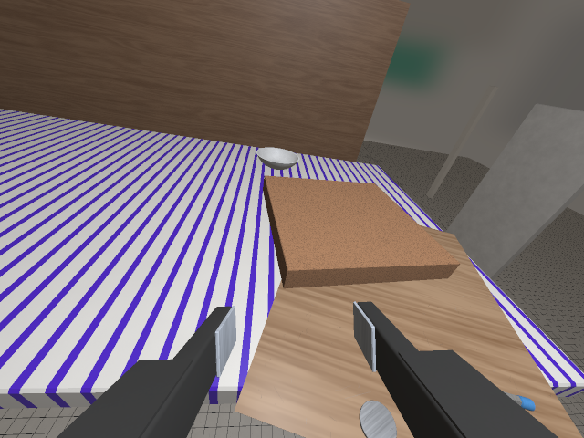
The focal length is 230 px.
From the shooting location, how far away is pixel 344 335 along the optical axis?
20.7cm

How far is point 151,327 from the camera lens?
18.4 cm

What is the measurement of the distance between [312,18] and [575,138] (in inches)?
55.03

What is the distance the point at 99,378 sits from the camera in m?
0.152

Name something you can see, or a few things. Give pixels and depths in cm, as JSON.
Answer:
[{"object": "bowl", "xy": [277, 157], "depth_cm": 53.4}, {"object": "coin", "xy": [377, 421], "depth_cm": 15.7}, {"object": "box", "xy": [347, 235], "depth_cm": 28.5}]

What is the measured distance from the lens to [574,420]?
991mm

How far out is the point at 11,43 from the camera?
583 mm

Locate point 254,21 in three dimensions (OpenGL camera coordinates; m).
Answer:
(-0.099, 0.515, -0.590)

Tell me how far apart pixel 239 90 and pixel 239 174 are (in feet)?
1.258

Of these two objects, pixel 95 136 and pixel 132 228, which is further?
pixel 95 136

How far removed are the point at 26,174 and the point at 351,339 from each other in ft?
1.577

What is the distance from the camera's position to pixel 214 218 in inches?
12.41

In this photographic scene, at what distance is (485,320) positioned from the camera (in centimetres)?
24.9

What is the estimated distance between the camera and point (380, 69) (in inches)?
26.38

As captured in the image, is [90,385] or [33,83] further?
[33,83]

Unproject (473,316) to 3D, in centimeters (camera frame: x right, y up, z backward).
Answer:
(20.1, -10.8, -25.1)

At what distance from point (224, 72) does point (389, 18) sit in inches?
18.55

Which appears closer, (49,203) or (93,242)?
(93,242)
